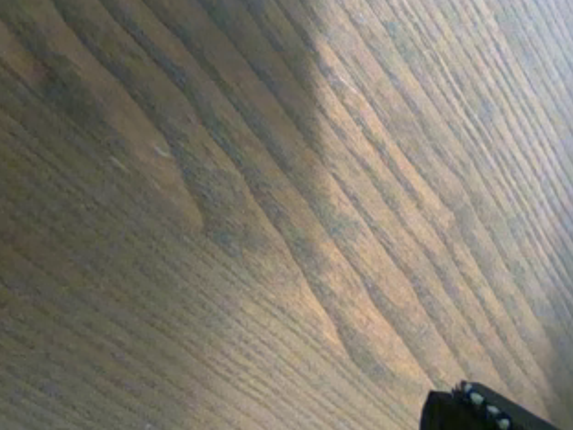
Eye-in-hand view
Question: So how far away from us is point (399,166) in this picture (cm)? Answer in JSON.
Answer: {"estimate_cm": 22}

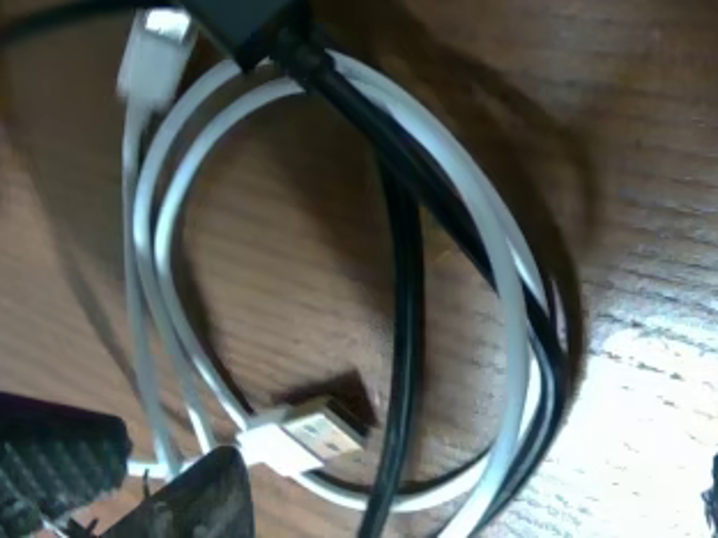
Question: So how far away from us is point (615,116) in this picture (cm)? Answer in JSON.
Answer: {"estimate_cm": 10}

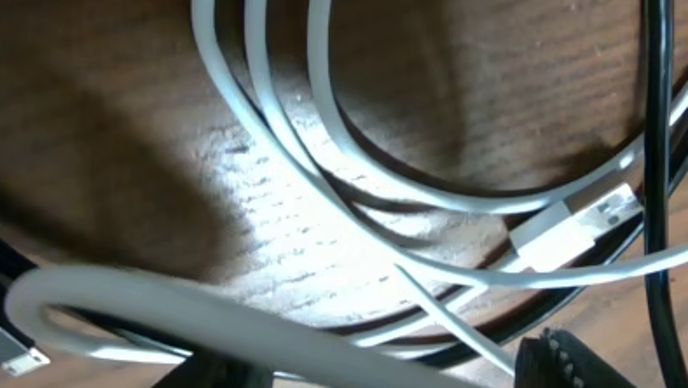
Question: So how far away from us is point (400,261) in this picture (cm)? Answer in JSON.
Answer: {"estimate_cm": 11}

